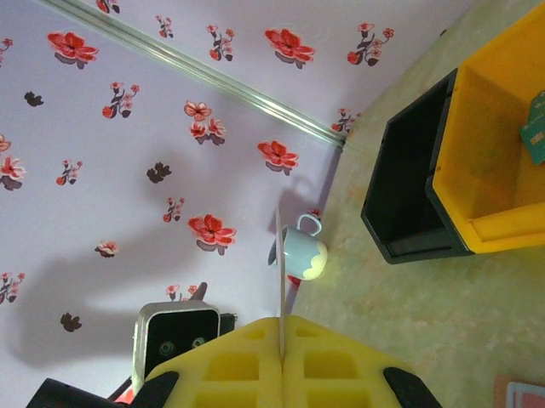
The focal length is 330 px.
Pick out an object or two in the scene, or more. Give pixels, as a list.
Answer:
- silver-grey credit card (279, 263)

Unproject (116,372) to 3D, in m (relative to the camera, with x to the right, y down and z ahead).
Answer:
(-0.324, 0.344, 0.670)

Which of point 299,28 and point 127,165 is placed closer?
point 299,28

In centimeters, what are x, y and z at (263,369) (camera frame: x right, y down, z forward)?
(-0.2, 3.3, 6.5)

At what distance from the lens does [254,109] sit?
92.1 centimetres

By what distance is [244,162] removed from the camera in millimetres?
873

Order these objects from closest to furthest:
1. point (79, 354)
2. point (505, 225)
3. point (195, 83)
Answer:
1. point (505, 225)
2. point (79, 354)
3. point (195, 83)

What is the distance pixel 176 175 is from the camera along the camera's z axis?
2.669 feet

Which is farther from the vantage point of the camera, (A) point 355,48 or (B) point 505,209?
(A) point 355,48

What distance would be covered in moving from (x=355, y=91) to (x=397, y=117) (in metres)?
0.40

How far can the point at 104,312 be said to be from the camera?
2.272 ft

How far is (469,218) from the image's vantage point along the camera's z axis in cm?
27.0

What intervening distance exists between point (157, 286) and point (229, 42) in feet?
1.93

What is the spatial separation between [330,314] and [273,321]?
476mm

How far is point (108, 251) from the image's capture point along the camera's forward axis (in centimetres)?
72.6

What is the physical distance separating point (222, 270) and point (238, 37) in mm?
544

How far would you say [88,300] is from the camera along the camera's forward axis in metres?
0.69

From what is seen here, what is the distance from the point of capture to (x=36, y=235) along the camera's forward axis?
2.274 feet
